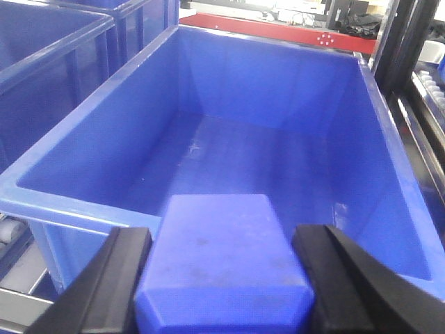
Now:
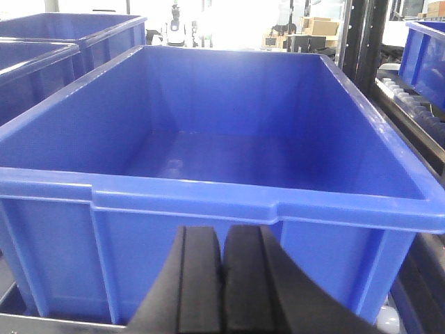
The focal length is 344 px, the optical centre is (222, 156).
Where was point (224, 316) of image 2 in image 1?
on the gripper
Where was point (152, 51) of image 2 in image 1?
[186, 33]
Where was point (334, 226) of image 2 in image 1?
hidden
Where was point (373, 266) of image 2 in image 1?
hidden
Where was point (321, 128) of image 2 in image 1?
[346, 139]
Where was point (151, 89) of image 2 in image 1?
[181, 71]
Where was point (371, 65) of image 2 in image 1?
[411, 56]
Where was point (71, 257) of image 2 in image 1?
hidden
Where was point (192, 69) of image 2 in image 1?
[224, 56]
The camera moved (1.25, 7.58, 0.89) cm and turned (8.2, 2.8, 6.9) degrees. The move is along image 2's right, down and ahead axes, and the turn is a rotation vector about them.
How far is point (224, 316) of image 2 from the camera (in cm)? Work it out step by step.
Match in image 1: it moves with the camera, so can't triangulate
Depth by eye: about 7.2 cm
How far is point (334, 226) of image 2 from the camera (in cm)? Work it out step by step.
Match in image 1: hidden, so can't triangulate
Depth by eye: about 24.4 cm
